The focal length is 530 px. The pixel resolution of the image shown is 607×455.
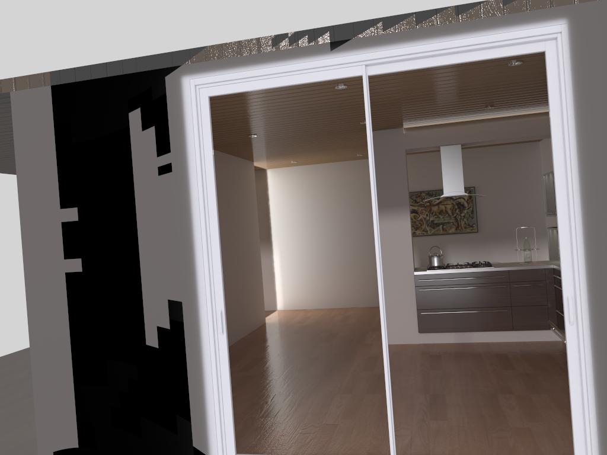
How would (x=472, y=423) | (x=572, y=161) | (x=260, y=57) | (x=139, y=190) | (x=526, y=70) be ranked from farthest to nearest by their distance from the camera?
(x=526, y=70)
(x=472, y=423)
(x=139, y=190)
(x=260, y=57)
(x=572, y=161)

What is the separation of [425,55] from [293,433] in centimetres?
286

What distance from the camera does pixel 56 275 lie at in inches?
147

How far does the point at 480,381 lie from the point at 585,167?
265cm

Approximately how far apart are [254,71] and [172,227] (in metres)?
1.16

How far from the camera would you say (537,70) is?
4.28m

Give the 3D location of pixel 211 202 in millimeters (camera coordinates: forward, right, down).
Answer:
(3490, -612, -167)

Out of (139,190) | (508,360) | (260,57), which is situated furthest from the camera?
(508,360)

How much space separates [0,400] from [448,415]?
177 inches

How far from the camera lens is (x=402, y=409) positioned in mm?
4358

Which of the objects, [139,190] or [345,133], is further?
[345,133]

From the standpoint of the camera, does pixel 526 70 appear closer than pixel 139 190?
No

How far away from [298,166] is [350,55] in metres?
6.66

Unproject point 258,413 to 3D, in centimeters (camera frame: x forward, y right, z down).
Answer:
(451, -38, 160)

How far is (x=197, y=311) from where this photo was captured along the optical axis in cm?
350

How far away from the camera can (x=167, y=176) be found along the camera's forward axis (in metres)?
3.53

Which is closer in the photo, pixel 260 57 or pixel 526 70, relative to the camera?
pixel 260 57

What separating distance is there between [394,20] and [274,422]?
314cm

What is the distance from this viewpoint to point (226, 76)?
3419mm

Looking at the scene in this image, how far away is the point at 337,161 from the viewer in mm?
9607

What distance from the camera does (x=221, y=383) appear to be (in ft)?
11.5

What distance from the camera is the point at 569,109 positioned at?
296cm

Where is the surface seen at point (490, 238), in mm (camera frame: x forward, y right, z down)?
(9126, 3247, 190)
